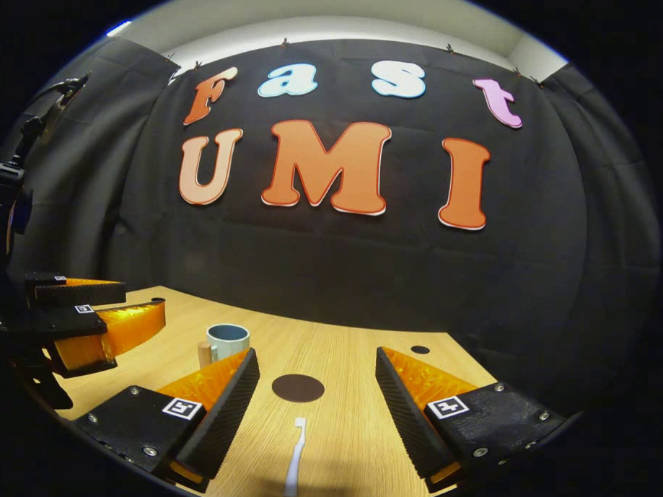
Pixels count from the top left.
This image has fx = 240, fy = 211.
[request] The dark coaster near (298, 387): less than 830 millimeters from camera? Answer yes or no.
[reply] Yes
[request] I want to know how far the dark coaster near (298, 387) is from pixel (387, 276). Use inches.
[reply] 16.5 inches
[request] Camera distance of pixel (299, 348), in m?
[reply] 0.496 meters
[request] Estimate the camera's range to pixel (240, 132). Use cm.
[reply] 67.2 centimeters
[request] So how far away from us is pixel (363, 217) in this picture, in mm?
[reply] 631 millimeters
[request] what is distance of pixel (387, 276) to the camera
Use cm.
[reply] 64.1 centimeters
